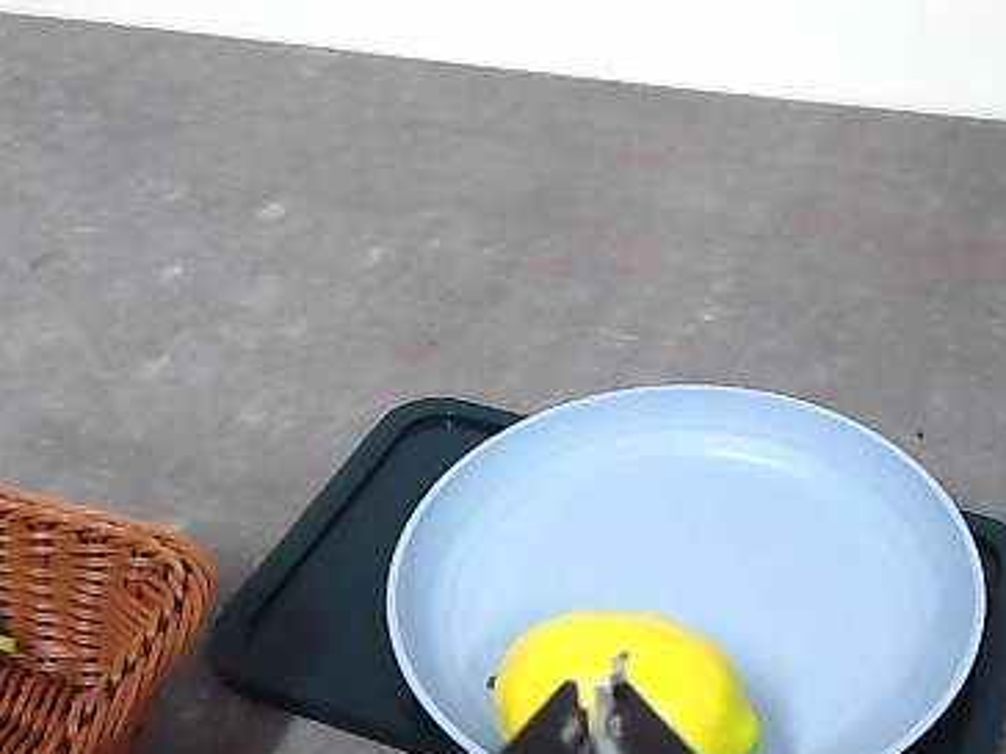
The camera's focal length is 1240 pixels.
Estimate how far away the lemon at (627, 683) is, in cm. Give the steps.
True span ≈ 7.4 cm
Opposite edges: (501, 662), (752, 705)
Span in the image = √((752 - 501)² + (705 - 662)²) = 255 px
Distance from the camera = focal length × true span / span in the image = 1240 × 7.4 / 255 = 36.0 cm
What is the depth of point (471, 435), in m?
0.522
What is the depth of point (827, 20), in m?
0.708
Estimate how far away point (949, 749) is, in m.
0.389
